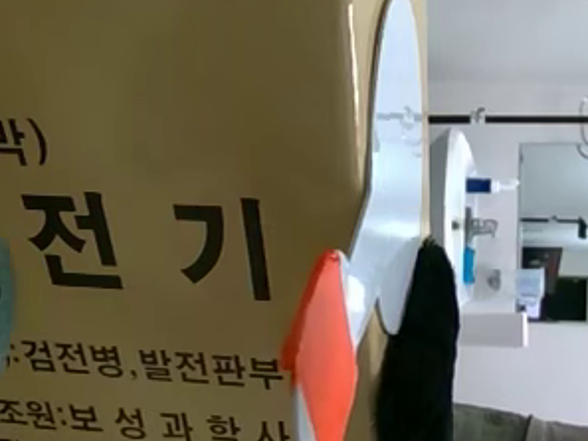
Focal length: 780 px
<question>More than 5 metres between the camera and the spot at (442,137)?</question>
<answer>no</answer>
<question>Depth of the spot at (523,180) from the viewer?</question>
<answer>approx. 2.83 metres</answer>
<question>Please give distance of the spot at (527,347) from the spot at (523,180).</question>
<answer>approx. 0.68 metres</answer>
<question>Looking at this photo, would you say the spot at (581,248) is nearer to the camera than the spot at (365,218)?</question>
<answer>no</answer>
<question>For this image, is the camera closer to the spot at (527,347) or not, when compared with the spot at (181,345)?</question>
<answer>no</answer>
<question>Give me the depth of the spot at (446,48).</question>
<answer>approx. 2.39 metres</answer>
